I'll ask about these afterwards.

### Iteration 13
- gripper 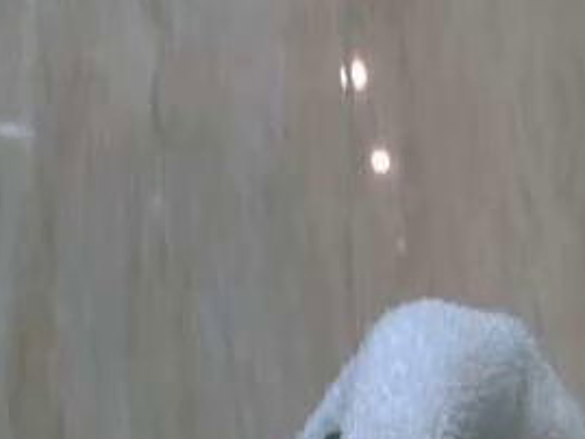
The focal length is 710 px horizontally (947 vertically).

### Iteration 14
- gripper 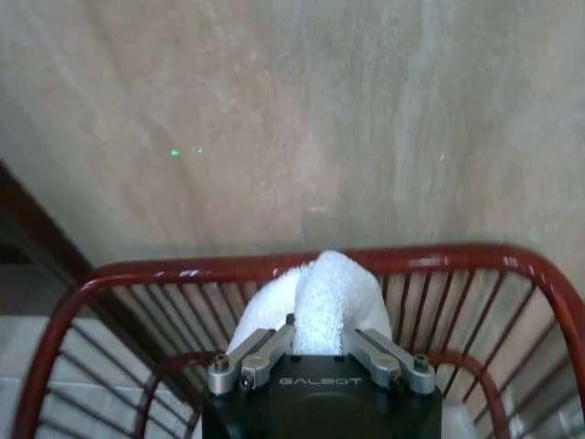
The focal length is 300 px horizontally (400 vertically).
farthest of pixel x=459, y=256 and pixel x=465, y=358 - Pixel x=465, y=358.
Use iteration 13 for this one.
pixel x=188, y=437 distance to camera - 305 mm.
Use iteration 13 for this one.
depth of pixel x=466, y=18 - 301 mm.
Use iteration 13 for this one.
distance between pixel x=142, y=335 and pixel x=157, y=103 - 83 mm.
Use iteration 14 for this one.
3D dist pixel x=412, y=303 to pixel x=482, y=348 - 97 mm.
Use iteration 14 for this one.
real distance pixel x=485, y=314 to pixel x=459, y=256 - 90 mm.
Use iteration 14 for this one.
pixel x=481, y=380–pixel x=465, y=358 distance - 33 mm.
